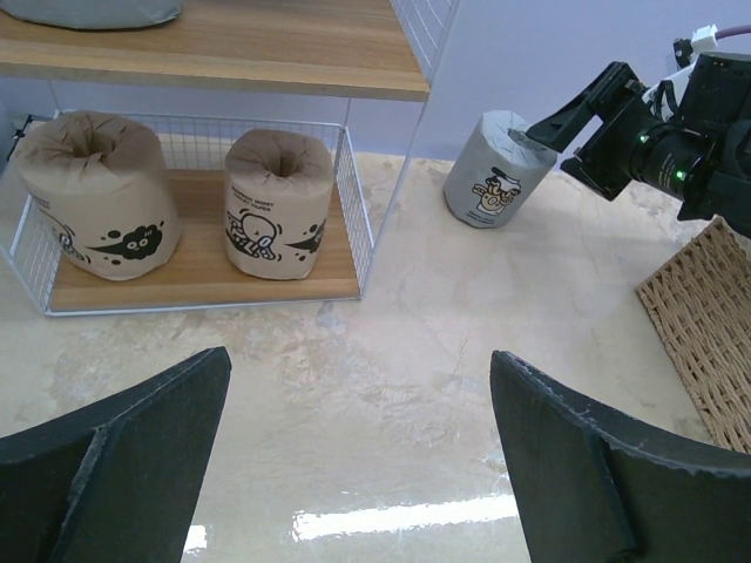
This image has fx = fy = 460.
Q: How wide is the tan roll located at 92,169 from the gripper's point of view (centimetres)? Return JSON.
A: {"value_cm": 10.2}
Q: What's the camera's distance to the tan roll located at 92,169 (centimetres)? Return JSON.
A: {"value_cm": 34.9}
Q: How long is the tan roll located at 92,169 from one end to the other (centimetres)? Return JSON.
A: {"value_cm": 14.8}
